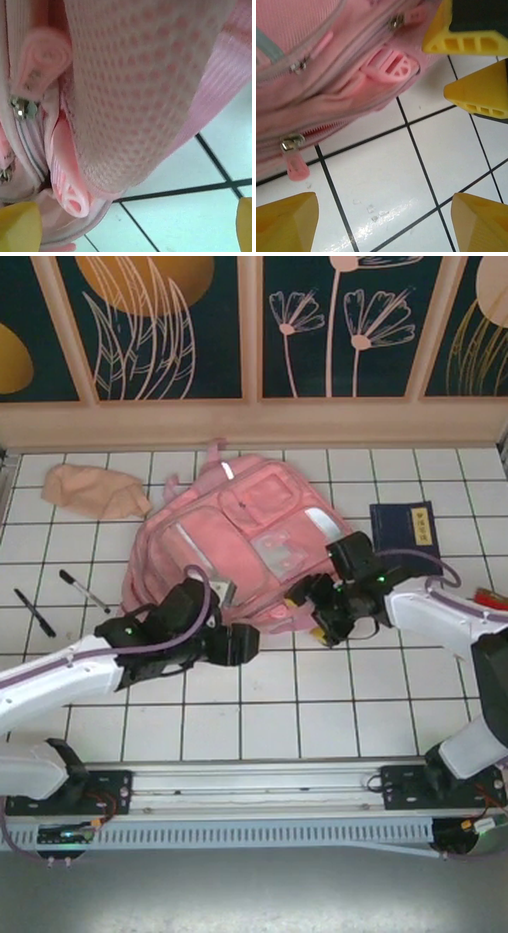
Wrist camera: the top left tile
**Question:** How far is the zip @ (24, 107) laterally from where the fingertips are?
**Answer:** left 42 millimetres

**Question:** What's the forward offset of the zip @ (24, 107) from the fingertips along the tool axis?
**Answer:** 30 millimetres

